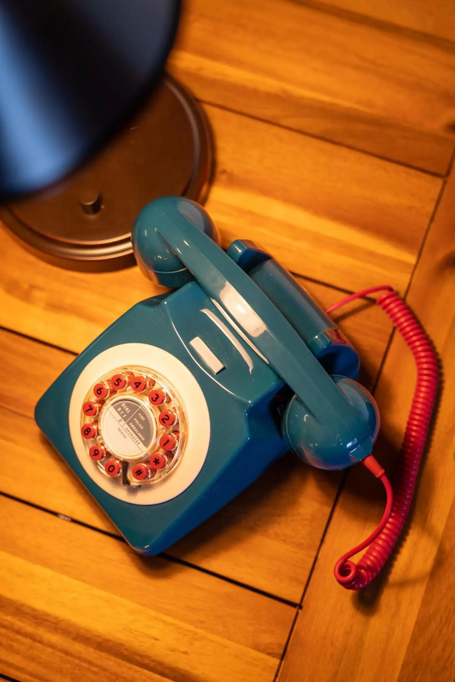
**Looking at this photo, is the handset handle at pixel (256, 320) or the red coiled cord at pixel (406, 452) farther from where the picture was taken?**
The red coiled cord

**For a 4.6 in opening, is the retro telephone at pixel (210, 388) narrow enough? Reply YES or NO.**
NO

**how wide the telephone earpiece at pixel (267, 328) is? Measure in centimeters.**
~5.0 cm

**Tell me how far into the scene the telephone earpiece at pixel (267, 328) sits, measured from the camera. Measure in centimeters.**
~57.5 cm

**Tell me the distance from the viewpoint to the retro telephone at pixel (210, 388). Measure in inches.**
~24.1 in

